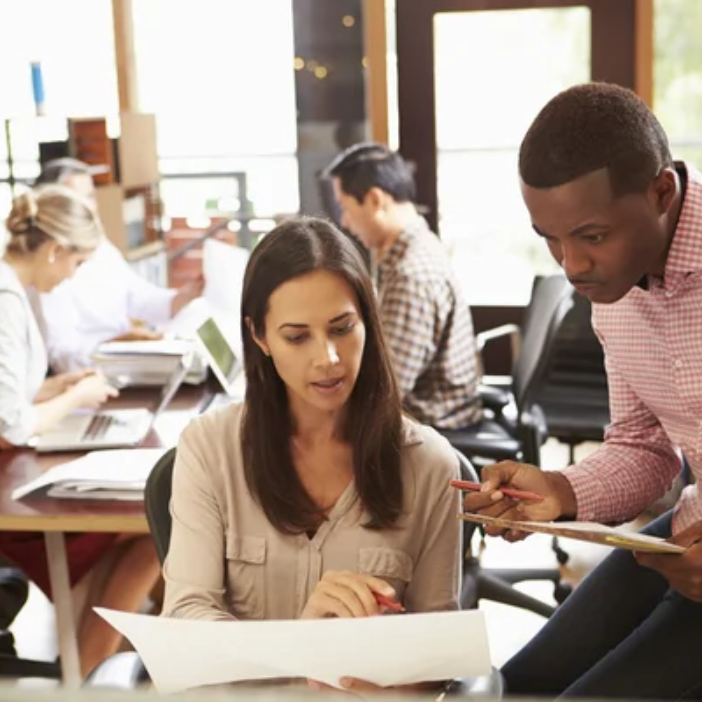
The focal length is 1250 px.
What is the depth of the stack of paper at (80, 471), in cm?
240.8
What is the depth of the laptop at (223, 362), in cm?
295.9
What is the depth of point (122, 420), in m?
2.830
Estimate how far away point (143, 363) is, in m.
3.336
